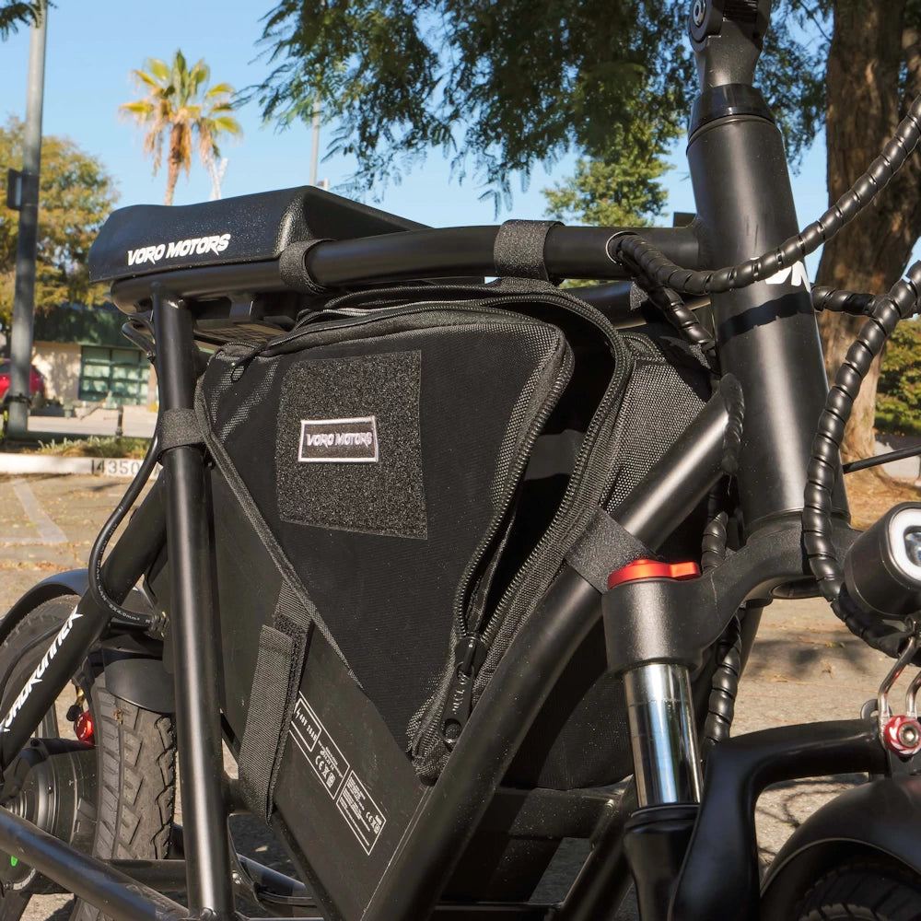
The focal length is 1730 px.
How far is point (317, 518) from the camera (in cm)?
105.5
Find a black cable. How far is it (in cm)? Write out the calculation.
Location: (106, 538)
Edge pixels: (111, 613), (154, 433)
Apparent span = √((154 - 111)² + (613 - 433)²) = 185 px
Actual span ≈ 13.2 cm
Depth = focal length × actual span / apparent span = 1730 × 13.2 / 185 = 123.4 cm
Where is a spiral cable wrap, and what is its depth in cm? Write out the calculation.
Location: (723, 686)
Edge pixels: (708, 751), (738, 616)
Apparent span = √((738 - 708)² + (751 - 616)²) = 138 px
Actual span ≈ 7.3 cm
Depth = focal length × actual span / apparent span = 1730 × 7.3 / 138 = 91.5 cm
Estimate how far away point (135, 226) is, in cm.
127.2
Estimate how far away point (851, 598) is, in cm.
81.0
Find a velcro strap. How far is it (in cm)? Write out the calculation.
Location: (271, 708)
Edge pixels: (252, 813), (285, 598)
Apparent span = √((285 - 252)² + (813 - 598)²) = 218 px
Actual span ≈ 13.7 cm
Depth = focal length × actual span / apparent span = 1730 × 13.7 / 218 = 108.7 cm
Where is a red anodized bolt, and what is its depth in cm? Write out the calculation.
Location: (652, 571)
Edge pixels: (608, 577), (699, 567)
Apparent span = √((699 - 608)² + (577 - 567)²) = 92 px
Actual span ≈ 4.6 cm
Depth = focal length × actual span / apparent span = 1730 × 4.6 / 92 = 86.5 cm
